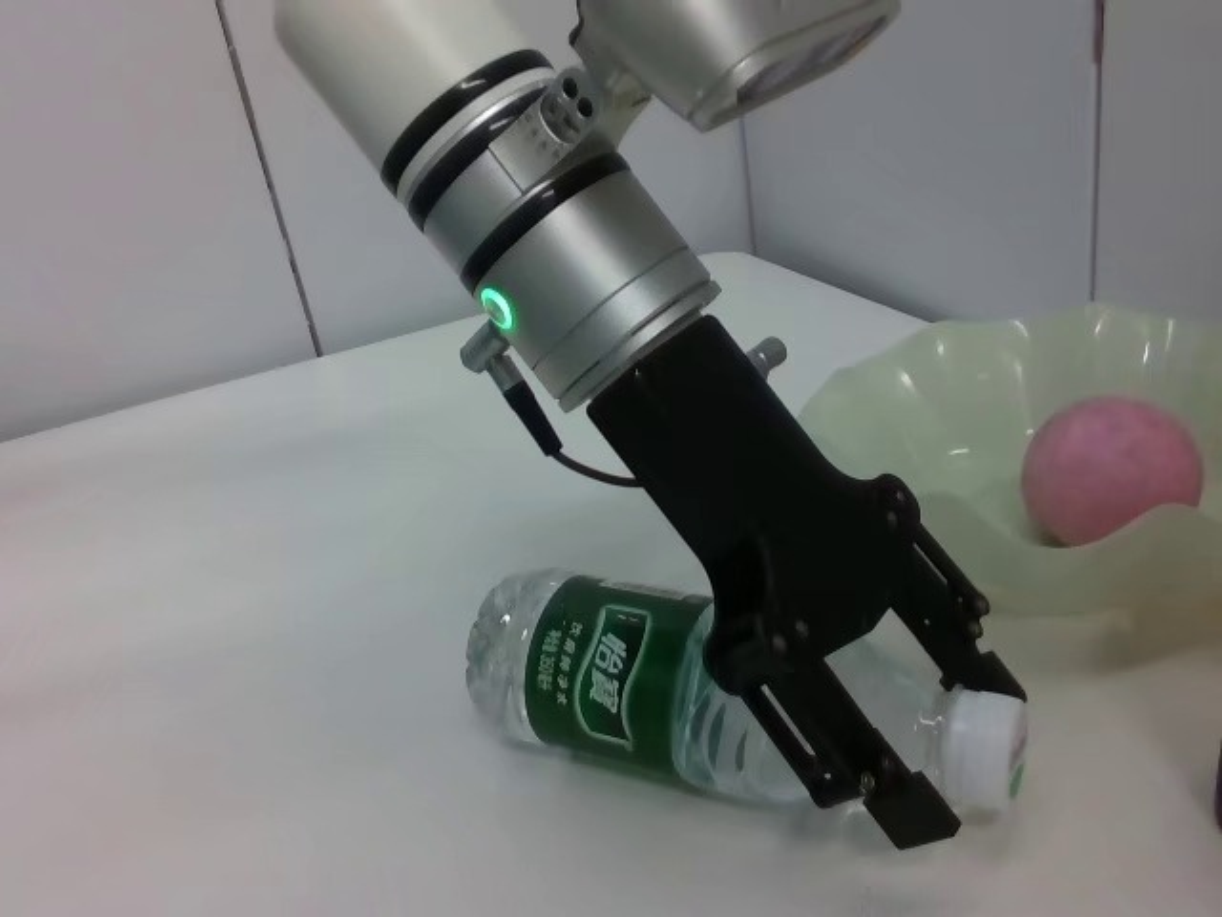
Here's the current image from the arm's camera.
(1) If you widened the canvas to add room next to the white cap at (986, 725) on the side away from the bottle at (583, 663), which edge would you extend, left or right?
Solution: Right.
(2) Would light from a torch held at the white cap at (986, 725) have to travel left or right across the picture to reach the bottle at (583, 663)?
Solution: Left.
